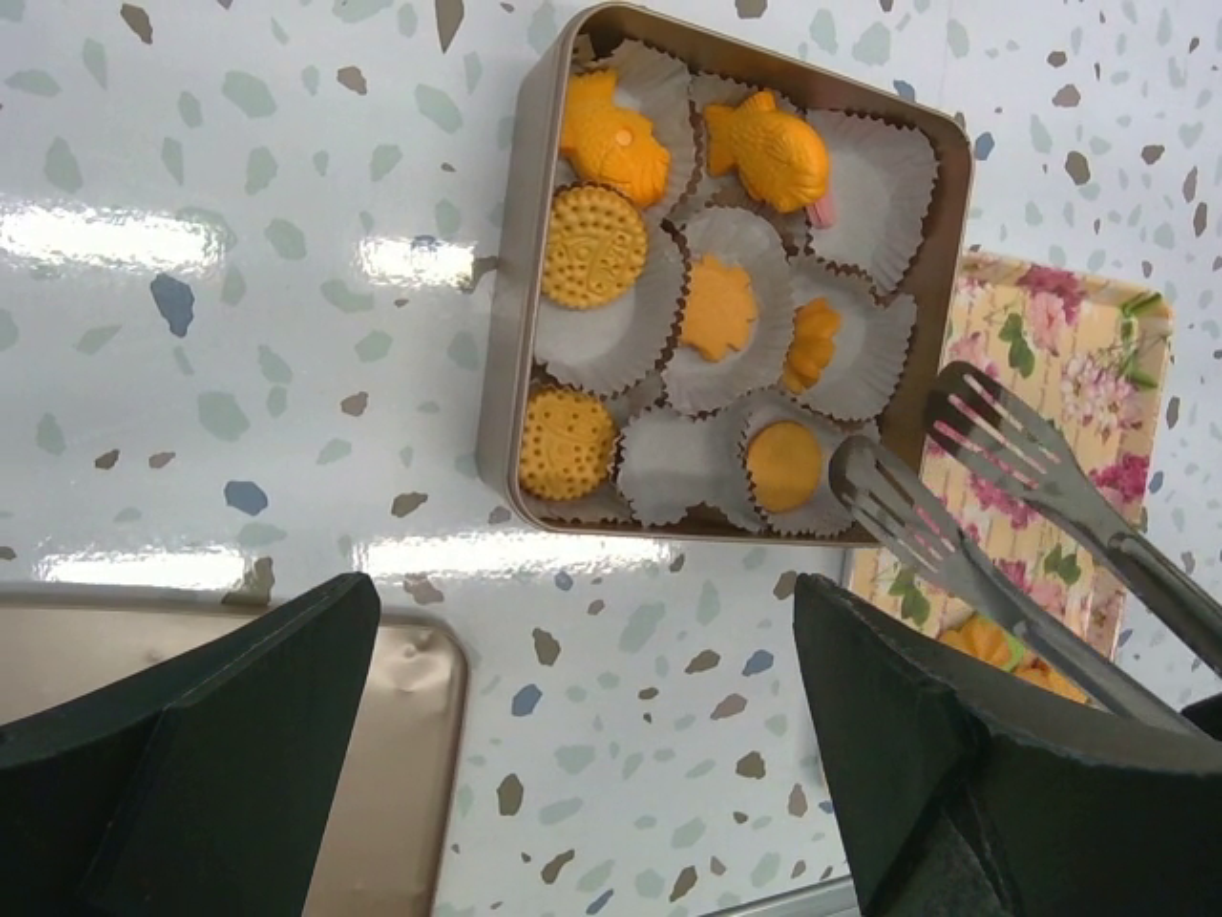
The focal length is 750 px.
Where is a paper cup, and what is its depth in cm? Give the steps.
Pixel: (860, 381)
Edges: (810, 406), (861, 280)
Size in the image = sqrt((861 - 810)**2 + (406 - 280)**2) = 136 px
Actual size ~ 6.0 cm
Depth = focal length * actual size / size in the image = 750 * 6.0 / 136 = 33.1 cm
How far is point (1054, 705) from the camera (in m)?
0.081
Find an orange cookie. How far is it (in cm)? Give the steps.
Pixel: (569, 428)
Edges: (560, 499), (576, 392)
Size in the image = sqrt((576 - 560)**2 + (499 - 392)**2) = 108 px
Actual size ~ 4.5 cm
Depth = focal length * actual size / size in the image = 750 * 4.5 / 108 = 31.2 cm
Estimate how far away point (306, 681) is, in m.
0.114
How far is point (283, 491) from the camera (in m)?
0.283
